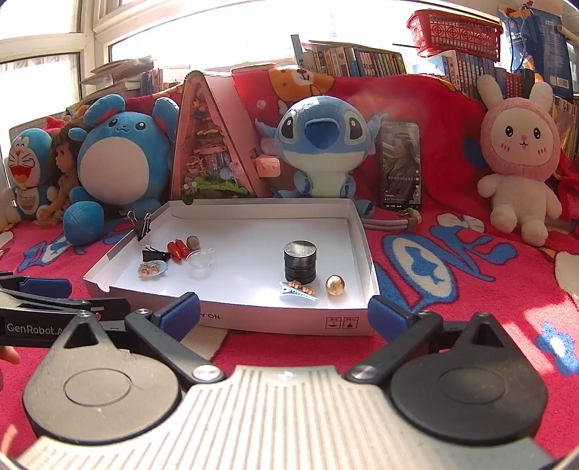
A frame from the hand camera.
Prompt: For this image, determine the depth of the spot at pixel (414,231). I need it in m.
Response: 0.367

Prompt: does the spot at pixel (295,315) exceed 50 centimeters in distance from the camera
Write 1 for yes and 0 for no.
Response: 0

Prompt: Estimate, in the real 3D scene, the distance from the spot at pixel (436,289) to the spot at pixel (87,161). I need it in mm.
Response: 564

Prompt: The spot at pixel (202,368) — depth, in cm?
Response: 5.7

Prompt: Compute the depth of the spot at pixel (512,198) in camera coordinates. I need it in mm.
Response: 330

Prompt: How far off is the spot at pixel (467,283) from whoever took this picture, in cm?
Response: 25.1

